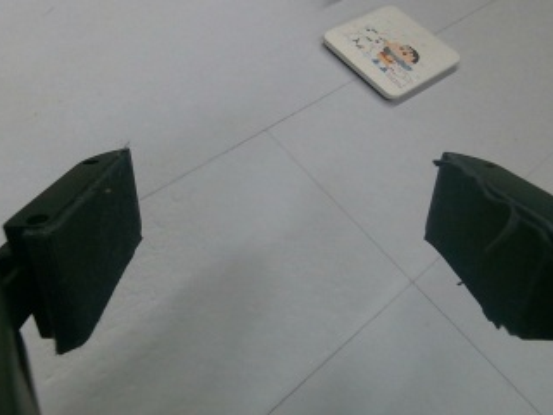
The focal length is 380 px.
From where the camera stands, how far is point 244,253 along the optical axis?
14.8 centimetres

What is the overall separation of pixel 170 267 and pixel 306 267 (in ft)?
0.173

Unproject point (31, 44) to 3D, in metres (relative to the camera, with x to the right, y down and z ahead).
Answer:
(-0.129, -0.086, 0.191)

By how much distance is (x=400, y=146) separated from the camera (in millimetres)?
181

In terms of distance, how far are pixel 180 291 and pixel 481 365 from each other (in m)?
0.113

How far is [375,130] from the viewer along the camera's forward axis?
0.605 feet

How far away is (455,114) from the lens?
19.4 centimetres

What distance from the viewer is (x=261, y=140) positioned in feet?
0.573

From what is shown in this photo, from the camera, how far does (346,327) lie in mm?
139

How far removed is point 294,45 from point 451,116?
3.61 inches

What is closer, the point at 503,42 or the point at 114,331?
the point at 114,331

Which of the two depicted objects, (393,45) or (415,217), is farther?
(393,45)

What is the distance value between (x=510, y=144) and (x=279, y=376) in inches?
6.11

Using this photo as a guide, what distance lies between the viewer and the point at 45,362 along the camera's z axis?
0.396 ft

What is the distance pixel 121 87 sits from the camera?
7.18 inches

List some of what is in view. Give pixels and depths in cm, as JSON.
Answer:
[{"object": "card", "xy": [393, 49], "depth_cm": 20.9}]

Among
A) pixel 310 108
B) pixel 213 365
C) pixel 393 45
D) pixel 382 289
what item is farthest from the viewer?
pixel 393 45

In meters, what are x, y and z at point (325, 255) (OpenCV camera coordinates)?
(0.019, 0.019, 0.151)
